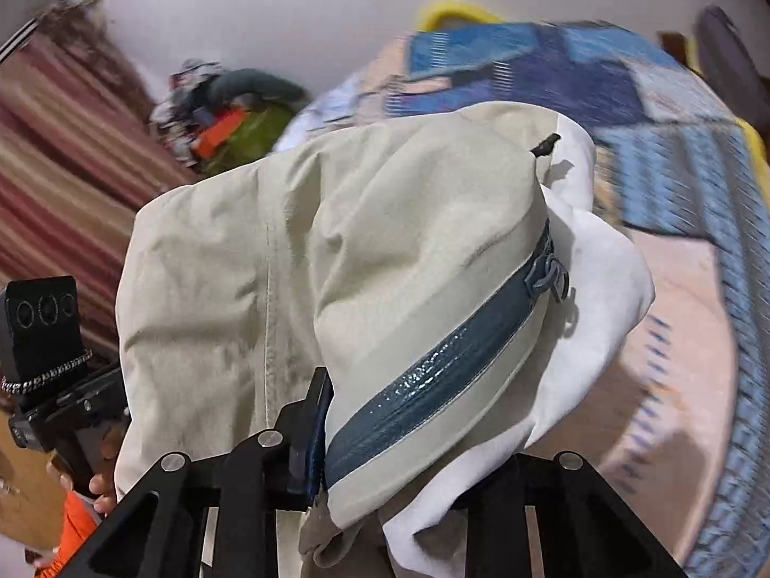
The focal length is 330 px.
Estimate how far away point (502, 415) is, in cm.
7.0
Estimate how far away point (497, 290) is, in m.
0.066
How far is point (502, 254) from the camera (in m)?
0.068
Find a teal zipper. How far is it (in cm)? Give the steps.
Position in the image: (441, 357)
Edges: (431, 349), (469, 387)
Apparent size = √((469 - 431)² + (387 - 349)²) = 54 px
Real size ≈ 1.1 cm
Depth = focal length × real size / apparent size = 330 × 1.1 / 54 = 6.7 cm
